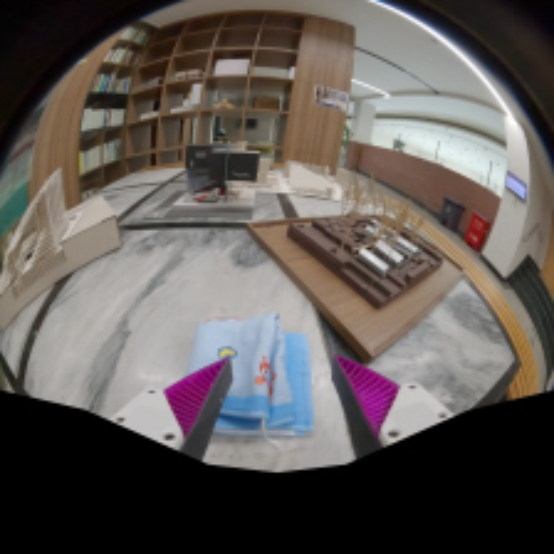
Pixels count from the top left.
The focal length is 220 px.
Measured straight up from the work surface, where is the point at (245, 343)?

approximately 46mm

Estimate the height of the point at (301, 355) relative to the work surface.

approximately 17mm

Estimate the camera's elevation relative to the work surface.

approximately 246mm

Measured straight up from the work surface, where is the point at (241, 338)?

approximately 45mm

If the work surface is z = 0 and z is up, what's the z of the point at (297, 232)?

approximately 32mm

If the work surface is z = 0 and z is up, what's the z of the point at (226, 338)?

approximately 43mm

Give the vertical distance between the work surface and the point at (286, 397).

approximately 33mm

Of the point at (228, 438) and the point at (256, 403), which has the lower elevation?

the point at (228, 438)

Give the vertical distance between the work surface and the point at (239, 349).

approximately 45mm

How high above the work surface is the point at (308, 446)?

approximately 0mm

